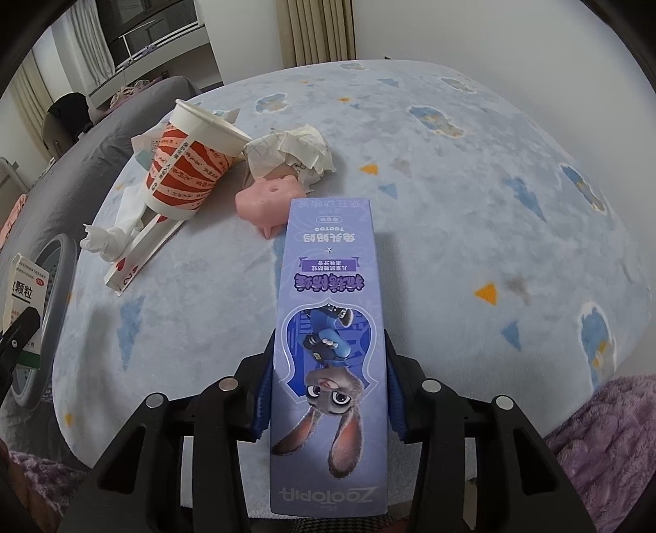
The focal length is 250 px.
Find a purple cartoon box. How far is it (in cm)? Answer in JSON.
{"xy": [329, 400], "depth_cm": 8.4}
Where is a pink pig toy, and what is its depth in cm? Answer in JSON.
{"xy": [263, 204], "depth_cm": 14.6}
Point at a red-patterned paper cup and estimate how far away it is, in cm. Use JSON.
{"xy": [199, 145], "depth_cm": 13.2}
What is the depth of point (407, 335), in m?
0.127
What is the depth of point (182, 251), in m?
0.171
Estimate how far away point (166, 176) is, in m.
0.139
